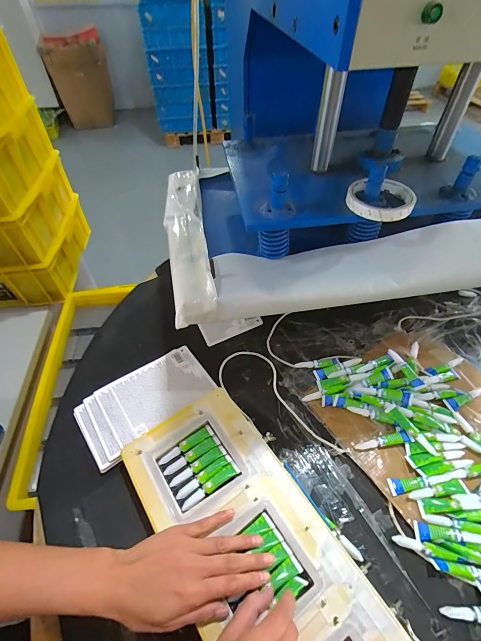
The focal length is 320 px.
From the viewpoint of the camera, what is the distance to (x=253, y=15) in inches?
20.86

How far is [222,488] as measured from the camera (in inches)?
15.85

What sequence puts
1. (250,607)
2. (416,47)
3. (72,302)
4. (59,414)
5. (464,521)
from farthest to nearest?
(72,302), (59,414), (464,521), (250,607), (416,47)

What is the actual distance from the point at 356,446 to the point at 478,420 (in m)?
0.192

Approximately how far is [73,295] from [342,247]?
782mm

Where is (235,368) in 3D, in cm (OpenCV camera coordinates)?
(-0.9, 8.2, 54.0)

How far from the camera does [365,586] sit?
0.340 meters

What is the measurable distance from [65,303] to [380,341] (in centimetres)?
84.4

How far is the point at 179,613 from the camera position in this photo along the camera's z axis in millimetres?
305

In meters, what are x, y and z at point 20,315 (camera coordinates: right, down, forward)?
(-0.628, -0.014, 0.902)

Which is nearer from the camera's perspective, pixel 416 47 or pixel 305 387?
pixel 416 47

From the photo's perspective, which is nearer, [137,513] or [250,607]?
[250,607]

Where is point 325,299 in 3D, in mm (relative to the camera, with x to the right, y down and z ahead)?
(124, -31, 462)

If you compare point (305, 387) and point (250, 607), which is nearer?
point (250, 607)

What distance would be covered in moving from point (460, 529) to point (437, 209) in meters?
0.420

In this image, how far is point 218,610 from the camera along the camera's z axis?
318 millimetres

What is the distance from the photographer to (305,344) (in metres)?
0.578

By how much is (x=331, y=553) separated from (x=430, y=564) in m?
0.123

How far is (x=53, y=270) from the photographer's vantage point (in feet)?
2.847

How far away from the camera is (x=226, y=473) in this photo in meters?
0.413

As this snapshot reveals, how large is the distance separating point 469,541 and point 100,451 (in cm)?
49.0

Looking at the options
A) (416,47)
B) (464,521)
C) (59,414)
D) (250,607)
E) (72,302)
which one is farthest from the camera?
(72,302)

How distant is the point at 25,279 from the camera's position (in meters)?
0.847
